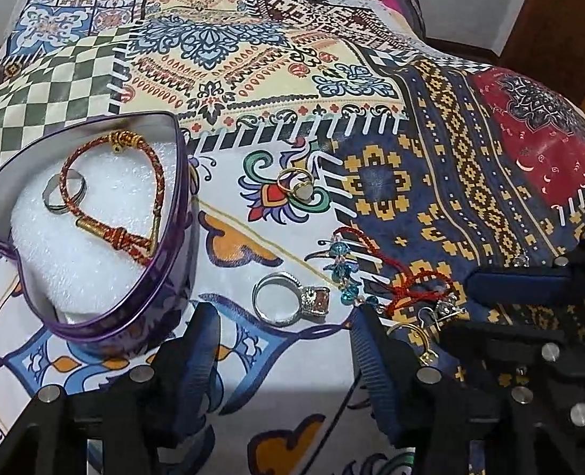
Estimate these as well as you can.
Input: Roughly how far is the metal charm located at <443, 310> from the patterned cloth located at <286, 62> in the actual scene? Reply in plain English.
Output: Best guess: 16.5 centimeters.
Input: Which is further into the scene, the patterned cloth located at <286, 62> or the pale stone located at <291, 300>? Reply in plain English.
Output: The more distant is the patterned cloth.
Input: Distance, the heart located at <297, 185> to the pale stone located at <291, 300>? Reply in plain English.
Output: Best guess: 5.8 centimeters.
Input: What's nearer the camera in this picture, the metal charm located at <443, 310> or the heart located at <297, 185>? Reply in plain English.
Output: The metal charm.
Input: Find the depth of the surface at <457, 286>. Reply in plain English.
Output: I'd say 14.2 centimeters.
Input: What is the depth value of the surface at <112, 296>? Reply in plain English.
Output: 9.5 centimeters from the camera.
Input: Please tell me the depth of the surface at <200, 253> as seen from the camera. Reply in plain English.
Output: Close to 13.4 centimeters.
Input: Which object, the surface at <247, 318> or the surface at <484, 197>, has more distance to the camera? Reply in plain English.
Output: I think the surface at <484, 197>.
